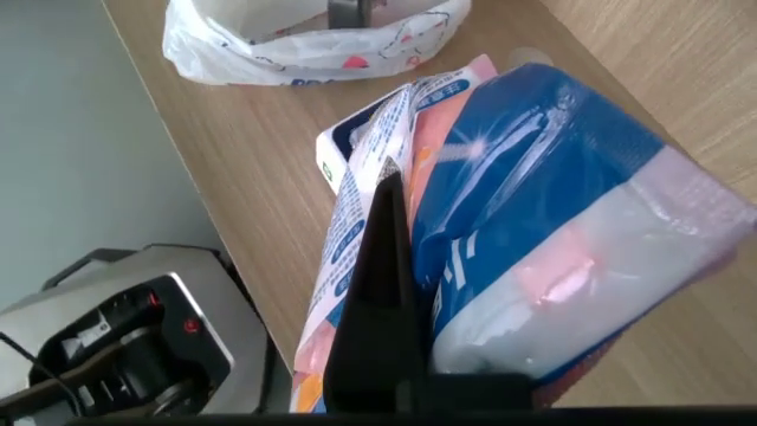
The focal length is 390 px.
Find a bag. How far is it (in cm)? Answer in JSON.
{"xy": [221, 52], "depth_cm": 35.9}
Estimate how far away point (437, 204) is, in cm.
7.9
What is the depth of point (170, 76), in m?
0.41
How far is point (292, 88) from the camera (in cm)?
41.6
